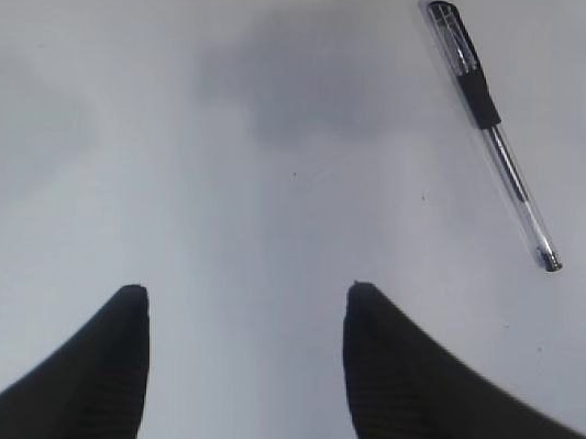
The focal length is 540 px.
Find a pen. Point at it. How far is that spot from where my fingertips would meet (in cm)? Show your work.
Where the fingertips would meet: pixel (246, 323), depth ≈ 12.0 cm
Pen: pixel (454, 40), depth ≈ 26.9 cm
Forward = object depth − fingertip depth = 26.9 − 12.0 = 14.9 cm
Right of the fingertips ≈ 10.5 cm
Down from the fingertips ≈ -10.1 cm
Total distance = √(forward² + right² + down²) = √(14.9² + 10.5² + (-10.1)²) = 20.8 cm
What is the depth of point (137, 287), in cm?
25.8
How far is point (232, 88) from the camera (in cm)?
26.2
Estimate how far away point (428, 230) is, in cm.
27.8
